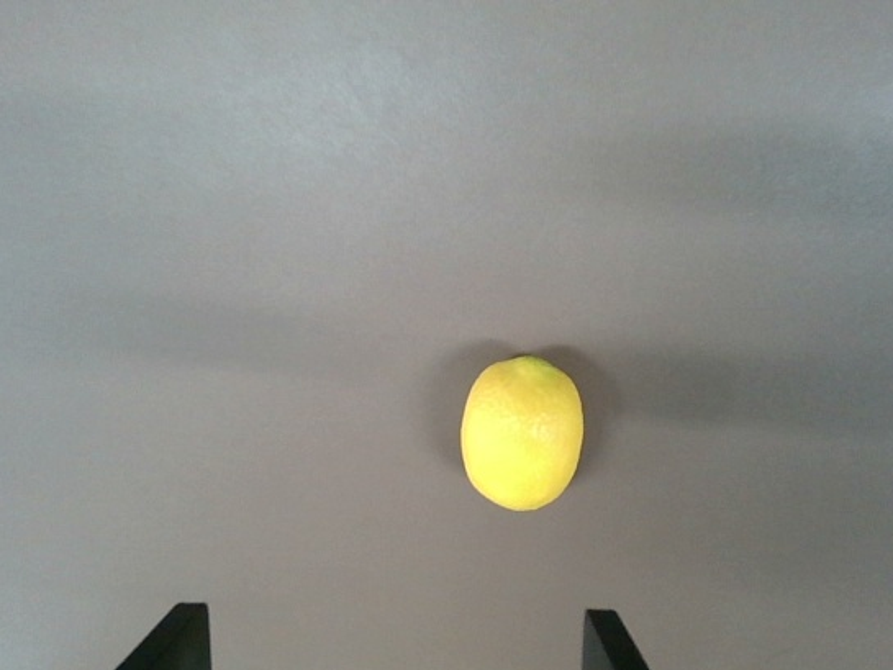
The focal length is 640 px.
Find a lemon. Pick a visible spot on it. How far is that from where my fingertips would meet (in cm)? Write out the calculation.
Where the fingertips would meet: pixel (397, 640), depth ≈ 16.4 cm
Lemon: pixel (521, 421), depth ≈ 30.8 cm
Ahead = object depth - fingertip depth = 30.8 - 16.4 = 14.4 cm
Right of the fingertips ≈ 5.1 cm
Down from the fingertips ≈ -5.2 cm
Straight-line distance = √(ahead² + right² + down²) = √(14.4² + 5.1² + (-5.2)²) = 16.1 cm
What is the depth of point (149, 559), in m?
0.456
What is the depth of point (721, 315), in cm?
32.7
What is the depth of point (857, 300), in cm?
31.4
